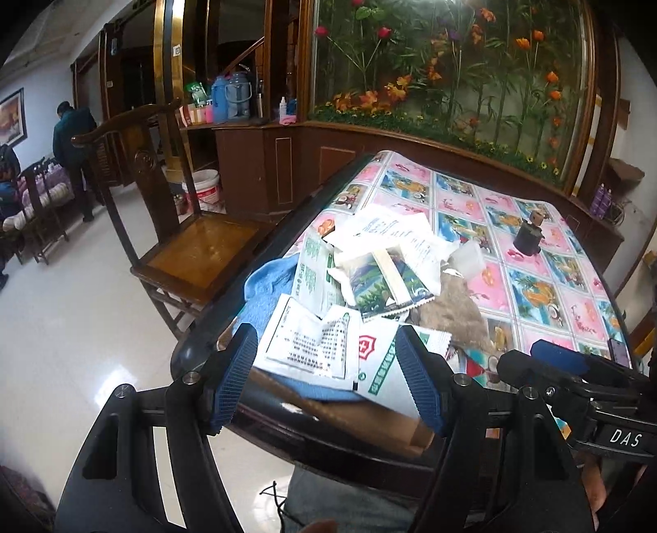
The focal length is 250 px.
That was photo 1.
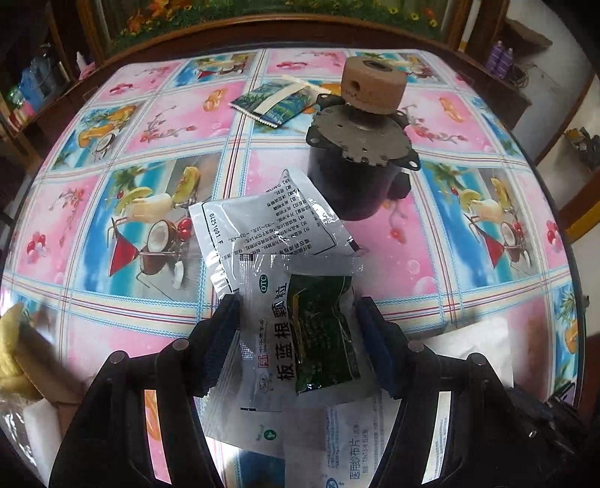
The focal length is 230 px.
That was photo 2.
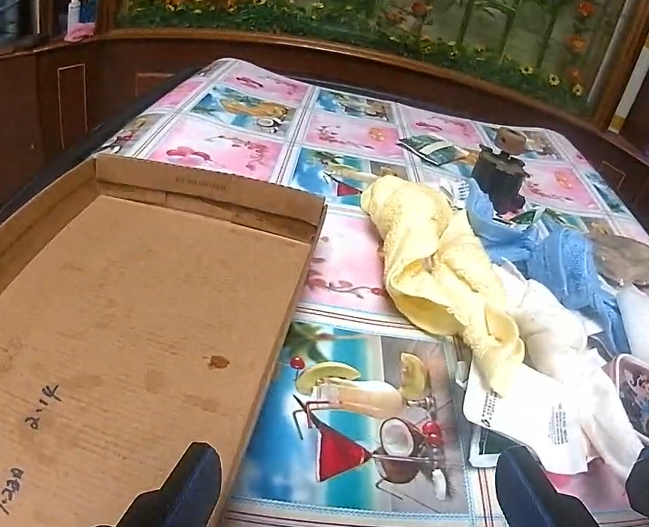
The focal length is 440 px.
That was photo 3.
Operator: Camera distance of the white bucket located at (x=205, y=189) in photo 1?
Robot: 177.0 centimeters
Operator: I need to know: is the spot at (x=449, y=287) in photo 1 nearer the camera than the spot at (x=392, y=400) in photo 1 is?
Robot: no
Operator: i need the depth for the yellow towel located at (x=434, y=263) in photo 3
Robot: 28.8 centimeters
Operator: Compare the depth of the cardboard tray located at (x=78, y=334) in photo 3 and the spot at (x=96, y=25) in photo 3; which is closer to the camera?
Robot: the cardboard tray located at (x=78, y=334) in photo 3
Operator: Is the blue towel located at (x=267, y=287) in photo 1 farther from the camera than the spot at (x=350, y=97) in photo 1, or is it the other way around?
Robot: the spot at (x=350, y=97) in photo 1
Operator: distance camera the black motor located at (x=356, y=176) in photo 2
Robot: 11.3 centimeters
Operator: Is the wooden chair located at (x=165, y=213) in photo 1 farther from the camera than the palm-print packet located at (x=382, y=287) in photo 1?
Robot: yes
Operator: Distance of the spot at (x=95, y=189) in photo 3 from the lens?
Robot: 33.9 centimeters
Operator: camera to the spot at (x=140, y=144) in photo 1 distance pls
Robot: 60.0 centimeters
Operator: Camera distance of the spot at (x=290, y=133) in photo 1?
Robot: 148.2 centimeters
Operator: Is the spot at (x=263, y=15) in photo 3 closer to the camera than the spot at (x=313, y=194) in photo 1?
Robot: no
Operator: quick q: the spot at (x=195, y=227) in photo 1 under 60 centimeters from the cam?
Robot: no
